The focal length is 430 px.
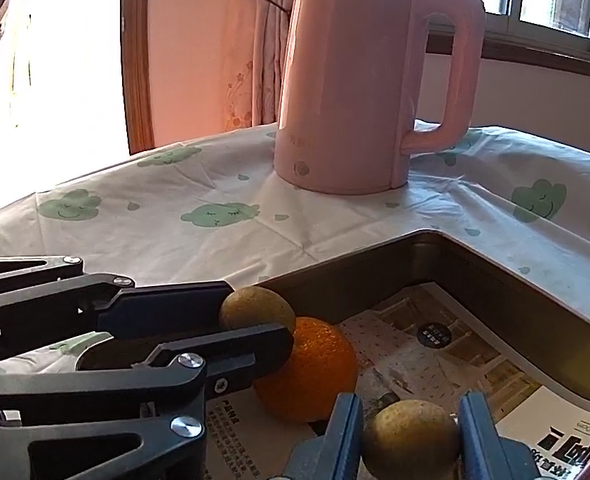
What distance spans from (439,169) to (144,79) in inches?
32.60

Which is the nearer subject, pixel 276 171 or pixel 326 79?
pixel 326 79

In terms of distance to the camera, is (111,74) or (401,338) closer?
(401,338)

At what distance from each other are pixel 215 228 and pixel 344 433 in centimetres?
26.9

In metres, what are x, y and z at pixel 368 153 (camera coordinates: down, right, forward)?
(-0.079, 0.064, 0.383)

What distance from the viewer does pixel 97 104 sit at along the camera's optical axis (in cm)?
98.1

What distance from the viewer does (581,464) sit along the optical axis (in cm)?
12.7

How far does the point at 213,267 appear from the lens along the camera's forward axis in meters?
0.295

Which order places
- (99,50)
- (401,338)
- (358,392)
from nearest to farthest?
(358,392)
(401,338)
(99,50)

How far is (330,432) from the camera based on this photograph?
0.310ft

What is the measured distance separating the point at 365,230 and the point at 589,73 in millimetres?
1542

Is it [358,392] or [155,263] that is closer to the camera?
[358,392]

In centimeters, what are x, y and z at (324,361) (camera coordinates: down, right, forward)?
(4.8, 1.1, 16.5)

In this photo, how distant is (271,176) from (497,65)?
1.102m

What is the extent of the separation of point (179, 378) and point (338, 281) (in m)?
0.125

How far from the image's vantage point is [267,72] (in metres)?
0.928

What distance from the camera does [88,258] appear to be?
0.314 meters

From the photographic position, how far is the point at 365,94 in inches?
14.15

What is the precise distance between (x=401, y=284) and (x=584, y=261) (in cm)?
15.7

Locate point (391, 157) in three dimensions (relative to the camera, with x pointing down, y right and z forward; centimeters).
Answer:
(-7.8, 8.7, 39.0)

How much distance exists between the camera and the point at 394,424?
10.1 cm

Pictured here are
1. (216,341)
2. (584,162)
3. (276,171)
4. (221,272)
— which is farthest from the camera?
(276,171)

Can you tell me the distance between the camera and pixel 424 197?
384 millimetres
